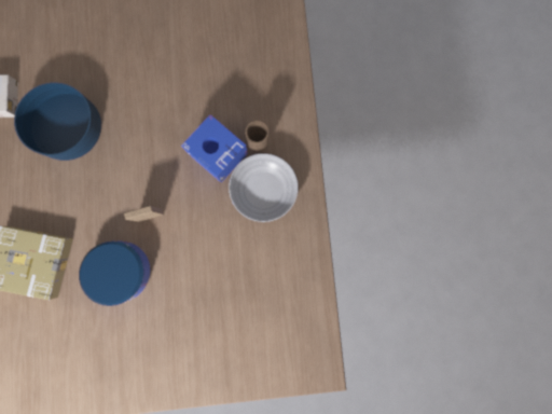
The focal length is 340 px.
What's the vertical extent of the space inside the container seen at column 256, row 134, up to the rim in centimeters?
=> Around 5 cm.
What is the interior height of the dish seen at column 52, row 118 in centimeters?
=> Around 3 cm.
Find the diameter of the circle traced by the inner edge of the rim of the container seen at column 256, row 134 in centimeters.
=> Around 3 cm.
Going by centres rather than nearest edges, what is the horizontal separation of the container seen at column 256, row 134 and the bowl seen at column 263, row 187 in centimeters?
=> Around 7 cm.
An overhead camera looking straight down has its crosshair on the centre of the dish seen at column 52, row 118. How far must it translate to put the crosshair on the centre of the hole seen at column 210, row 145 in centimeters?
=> Around 22 cm.
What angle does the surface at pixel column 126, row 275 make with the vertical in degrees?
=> Around 90 deg.
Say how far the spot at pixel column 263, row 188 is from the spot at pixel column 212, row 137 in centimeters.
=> Around 10 cm.
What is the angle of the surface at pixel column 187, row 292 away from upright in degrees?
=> Around 90 deg.
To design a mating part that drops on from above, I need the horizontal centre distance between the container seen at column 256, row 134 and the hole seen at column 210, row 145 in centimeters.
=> Around 6 cm.
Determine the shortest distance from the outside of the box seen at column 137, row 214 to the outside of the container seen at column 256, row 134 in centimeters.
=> Around 15 cm.
